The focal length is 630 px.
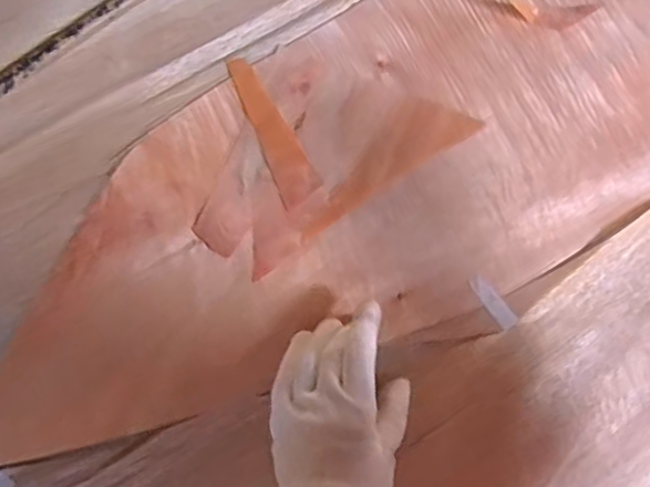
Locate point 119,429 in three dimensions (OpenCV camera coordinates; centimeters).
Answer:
(-15.0, 13.5, 45.4)

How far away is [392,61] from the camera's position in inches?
21.85

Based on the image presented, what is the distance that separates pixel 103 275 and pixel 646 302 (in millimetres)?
429

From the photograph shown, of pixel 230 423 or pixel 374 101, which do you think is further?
pixel 374 101

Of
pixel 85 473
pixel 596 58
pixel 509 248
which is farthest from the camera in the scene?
pixel 596 58

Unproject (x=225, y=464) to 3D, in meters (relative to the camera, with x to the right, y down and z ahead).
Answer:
(-0.072, 0.159, 0.449)

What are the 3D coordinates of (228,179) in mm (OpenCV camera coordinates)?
(-80, -53, 518)

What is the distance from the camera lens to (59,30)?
55.4 centimetres

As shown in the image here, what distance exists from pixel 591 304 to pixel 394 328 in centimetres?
15.7

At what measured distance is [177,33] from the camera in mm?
579

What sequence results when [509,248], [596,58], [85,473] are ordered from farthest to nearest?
[596,58]
[509,248]
[85,473]

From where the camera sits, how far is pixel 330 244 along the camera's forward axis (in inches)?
19.47

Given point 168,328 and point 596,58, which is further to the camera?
point 596,58

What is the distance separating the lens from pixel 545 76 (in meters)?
0.552

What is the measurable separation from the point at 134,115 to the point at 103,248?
0.121 metres

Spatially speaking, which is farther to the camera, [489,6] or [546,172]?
[489,6]

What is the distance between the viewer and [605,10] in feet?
1.905

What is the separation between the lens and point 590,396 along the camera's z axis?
0.474 m

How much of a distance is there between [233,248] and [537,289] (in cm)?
24.2

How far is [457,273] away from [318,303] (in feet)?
0.369

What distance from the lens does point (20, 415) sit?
0.461 metres

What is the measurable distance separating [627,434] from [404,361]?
0.175 meters

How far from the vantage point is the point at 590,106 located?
54.4 centimetres
